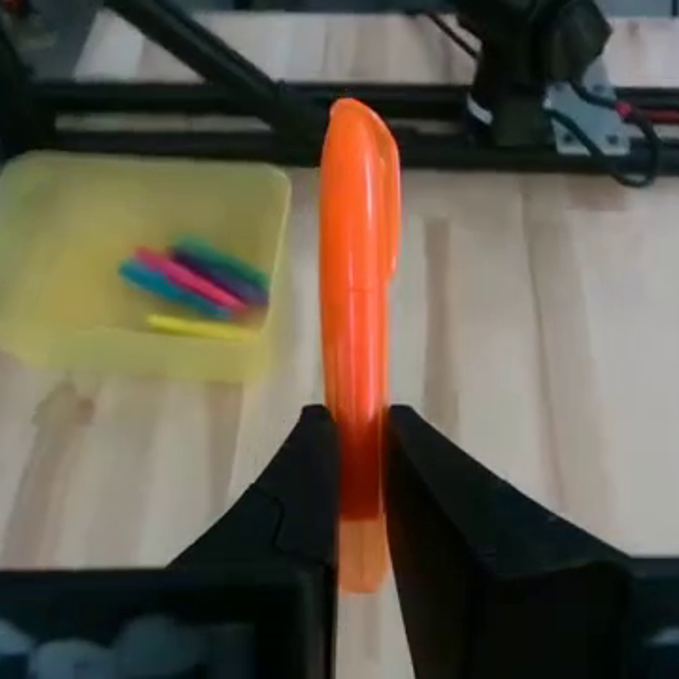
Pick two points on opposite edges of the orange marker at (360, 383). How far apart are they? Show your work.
Physical size ~ 8.4 cm
Opposite edges: (360, 104), (360, 591)
Apparent size = 591 - 104 = 487 px
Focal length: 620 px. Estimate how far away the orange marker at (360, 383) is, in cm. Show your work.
Distance from the camera = focal length * physical size / apparent size = 620 * 8.4 / 487 = 10.7 cm
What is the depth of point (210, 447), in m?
0.37
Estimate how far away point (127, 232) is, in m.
0.44
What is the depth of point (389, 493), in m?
0.10
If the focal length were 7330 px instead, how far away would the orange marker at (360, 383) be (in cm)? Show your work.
Distance from the camera = focal length * physical size / apparent size = 7330 * 8.4 / 487 = 126.4 cm
